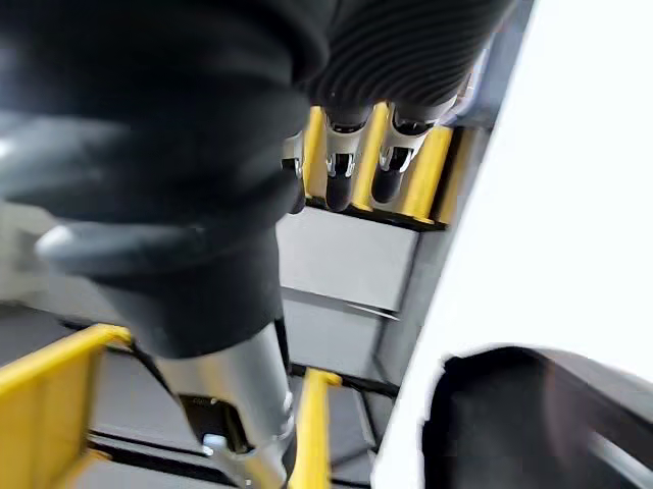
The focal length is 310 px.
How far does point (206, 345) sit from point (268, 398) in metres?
0.03

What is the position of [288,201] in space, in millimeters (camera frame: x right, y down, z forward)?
(-7, -13, 69)

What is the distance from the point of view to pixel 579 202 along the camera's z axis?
0.543ft

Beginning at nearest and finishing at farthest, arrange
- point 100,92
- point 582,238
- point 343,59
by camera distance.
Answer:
1. point 100,92
2. point 343,59
3. point 582,238

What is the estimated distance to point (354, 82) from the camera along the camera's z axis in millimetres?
73

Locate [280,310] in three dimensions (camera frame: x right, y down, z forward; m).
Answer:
(-0.010, 0.014, 0.083)

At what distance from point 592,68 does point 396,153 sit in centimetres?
13.1

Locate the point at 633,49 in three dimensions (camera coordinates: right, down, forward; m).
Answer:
(0.155, -0.102, 0.144)

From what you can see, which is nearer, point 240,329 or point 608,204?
point 240,329

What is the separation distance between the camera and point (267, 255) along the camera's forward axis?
7.2cm

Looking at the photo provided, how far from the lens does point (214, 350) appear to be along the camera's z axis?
0.07m

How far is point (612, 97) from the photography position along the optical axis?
153mm

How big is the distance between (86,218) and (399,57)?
0.07 m

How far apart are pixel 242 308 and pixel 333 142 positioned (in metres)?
0.11

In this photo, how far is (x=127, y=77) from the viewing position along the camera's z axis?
0.142 feet

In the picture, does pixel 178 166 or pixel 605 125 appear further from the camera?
pixel 605 125

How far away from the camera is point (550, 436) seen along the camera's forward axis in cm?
14.4

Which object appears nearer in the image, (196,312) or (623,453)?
(196,312)

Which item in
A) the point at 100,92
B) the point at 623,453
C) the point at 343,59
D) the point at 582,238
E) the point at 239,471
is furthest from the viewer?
the point at 582,238

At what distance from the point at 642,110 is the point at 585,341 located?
112 millimetres

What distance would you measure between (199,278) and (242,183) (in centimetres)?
2.1

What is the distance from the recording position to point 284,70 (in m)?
0.06

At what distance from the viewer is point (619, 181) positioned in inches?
5.66
